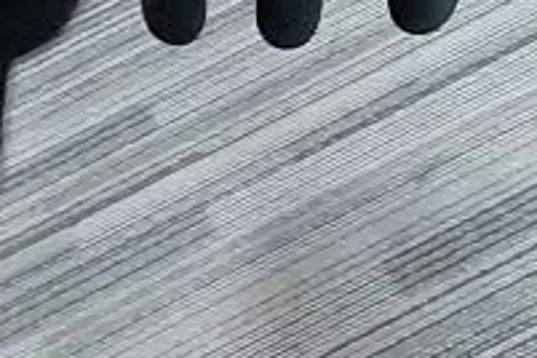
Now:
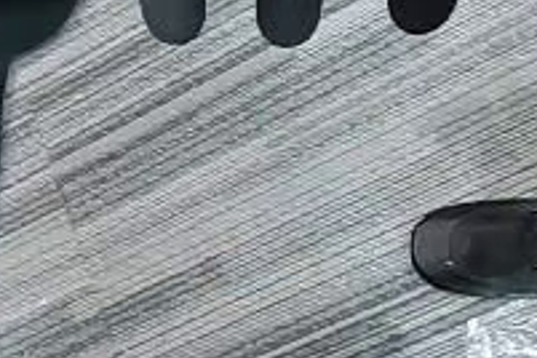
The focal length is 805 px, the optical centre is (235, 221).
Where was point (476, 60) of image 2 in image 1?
[258, 252]
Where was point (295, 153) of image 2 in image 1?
[72, 351]
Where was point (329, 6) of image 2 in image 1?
[111, 195]
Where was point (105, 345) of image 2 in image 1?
out of view
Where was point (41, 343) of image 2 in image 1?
out of view
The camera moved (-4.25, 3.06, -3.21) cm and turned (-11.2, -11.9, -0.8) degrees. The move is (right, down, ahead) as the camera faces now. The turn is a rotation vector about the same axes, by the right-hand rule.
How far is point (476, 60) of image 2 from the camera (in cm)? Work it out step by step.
In image 1: (258, 252)
Lens distortion: small
With the camera's turn undone = (258, 252) rotated by (11.2, 11.9, 0.8) degrees = (431, 93)
Disparity in x = 431 - 476 = -45 px
Pixels from centre = 431 - 235 = 196 px
Depth = (focal length · move right - pixels from centre · move ahead) / disparity = (805 · (-4.25) - 196 · (-3.21)) / (-45) = (-3421.25 - (-629.16)) / (-45) = -2792.09 / (-45) = 62.0 cm
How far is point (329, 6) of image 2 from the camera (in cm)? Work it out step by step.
In image 1: (111, 195)
Lens distortion: small
With the camera's turn undone = (111, 195) rotated by (11.2, 11.9, 0.8) degrees = (280, 34)
Disparity in x = 280 - 329 = -49 px
Pixels from centre = 280 - 235 = 45 px
Depth = (focal length · move right - pixels from centre · move ahead) / disparity = (805 · (-4.25) - 45 · (-3.21)) / (-49) = (-3421.25 - (-144.45)) / (-49) = -3276.8 / (-49) = 66.9 cm
